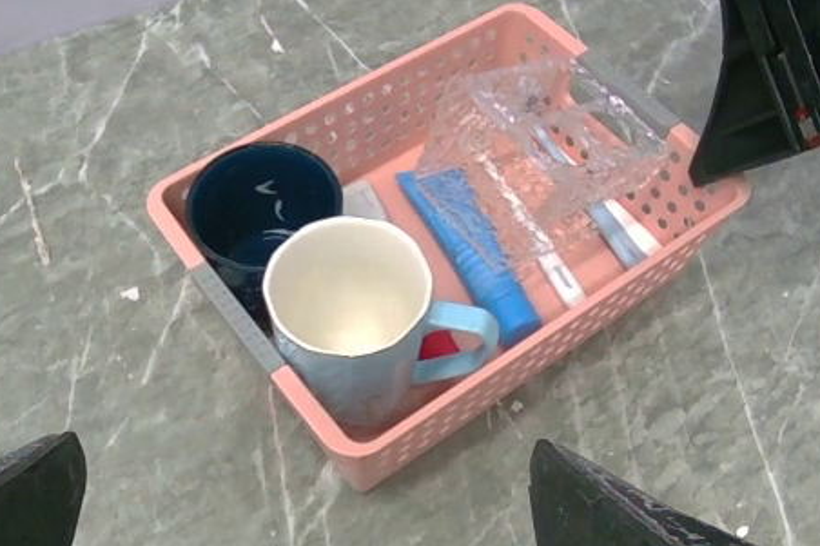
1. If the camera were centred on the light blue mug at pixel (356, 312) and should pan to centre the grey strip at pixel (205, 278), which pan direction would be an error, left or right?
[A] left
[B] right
[B] right
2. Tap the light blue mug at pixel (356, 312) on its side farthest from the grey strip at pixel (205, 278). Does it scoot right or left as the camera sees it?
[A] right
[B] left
[B] left
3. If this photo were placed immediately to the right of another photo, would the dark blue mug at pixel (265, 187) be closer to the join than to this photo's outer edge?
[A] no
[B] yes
[B] yes
